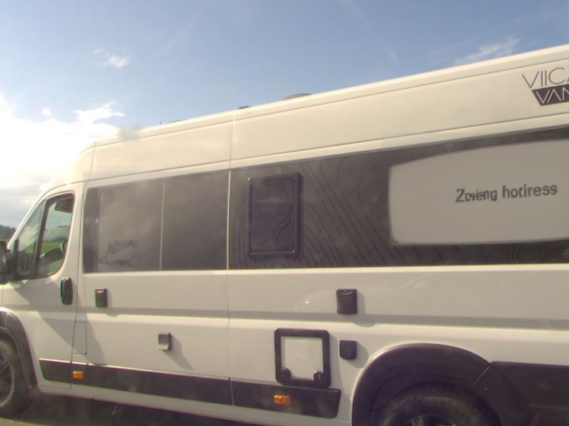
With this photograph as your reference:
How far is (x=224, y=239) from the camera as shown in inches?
148

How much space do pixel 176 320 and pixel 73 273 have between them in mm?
1154

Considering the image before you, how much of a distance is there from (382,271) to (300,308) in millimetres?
584

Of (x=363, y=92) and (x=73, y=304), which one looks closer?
(x=363, y=92)

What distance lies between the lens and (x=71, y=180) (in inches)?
186

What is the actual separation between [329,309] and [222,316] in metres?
0.83

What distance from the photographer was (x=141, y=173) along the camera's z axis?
4288 millimetres

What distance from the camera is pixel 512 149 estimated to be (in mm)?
2962

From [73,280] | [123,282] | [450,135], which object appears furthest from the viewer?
[73,280]

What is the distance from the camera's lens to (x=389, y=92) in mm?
3444

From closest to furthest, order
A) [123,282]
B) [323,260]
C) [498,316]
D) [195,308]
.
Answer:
[498,316] → [323,260] → [195,308] → [123,282]

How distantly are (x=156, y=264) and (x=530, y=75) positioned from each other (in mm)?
2672

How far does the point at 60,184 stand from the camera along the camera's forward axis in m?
4.79

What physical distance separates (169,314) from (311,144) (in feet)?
5.13

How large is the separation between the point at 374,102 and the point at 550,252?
51.1 inches

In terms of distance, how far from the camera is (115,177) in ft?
14.6

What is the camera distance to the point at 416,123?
3280mm

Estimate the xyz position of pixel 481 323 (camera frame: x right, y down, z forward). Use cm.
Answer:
(103, 56, 295)

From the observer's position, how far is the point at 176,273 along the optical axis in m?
4.00

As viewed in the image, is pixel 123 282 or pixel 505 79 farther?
pixel 123 282

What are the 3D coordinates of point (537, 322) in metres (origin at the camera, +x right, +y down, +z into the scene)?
(1.27, 0.53, 2.83)

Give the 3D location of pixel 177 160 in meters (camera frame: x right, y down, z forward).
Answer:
(-0.80, -0.37, 4.15)

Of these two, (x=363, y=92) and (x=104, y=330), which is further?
(x=104, y=330)
